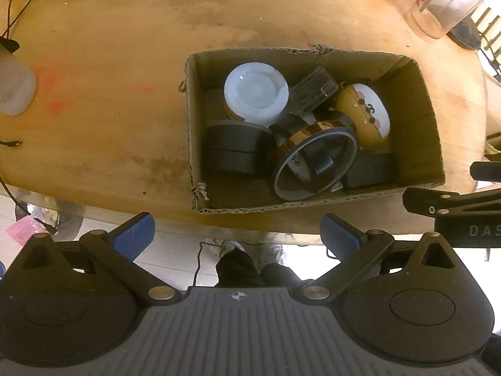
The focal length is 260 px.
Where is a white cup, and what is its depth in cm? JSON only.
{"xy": [256, 93], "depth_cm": 21.4}
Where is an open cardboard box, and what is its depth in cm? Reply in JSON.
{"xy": [419, 118], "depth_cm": 22.2}
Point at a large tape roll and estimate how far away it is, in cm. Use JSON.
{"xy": [314, 163], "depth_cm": 20.3}
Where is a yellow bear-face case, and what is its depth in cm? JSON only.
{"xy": [366, 114], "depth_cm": 23.4}
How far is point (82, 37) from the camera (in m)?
0.292
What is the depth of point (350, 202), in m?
0.261
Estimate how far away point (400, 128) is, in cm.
25.2
